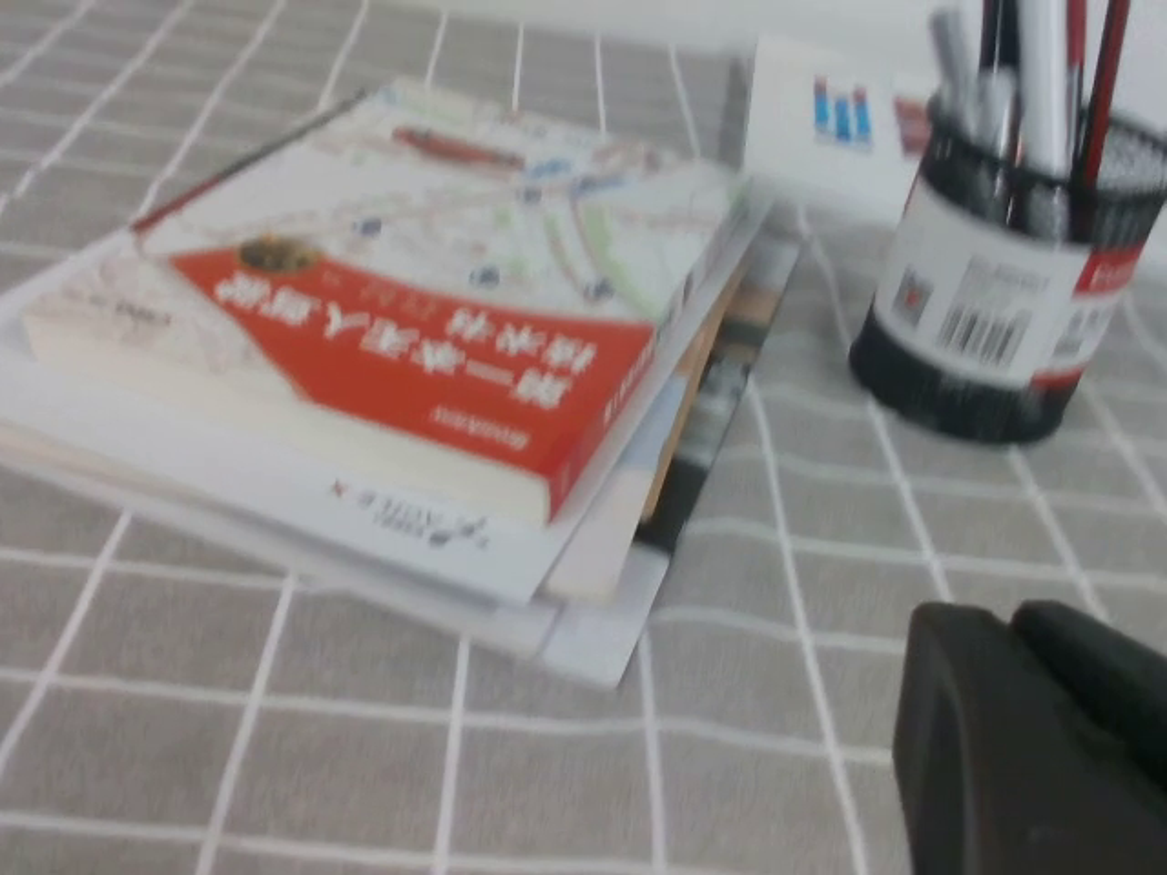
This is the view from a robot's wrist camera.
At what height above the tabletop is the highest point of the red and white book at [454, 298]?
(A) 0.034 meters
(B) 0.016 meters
A
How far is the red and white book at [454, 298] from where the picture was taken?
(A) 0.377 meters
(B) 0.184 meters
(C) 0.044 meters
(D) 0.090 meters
A
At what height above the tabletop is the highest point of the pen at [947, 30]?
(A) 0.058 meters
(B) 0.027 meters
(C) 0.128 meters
C
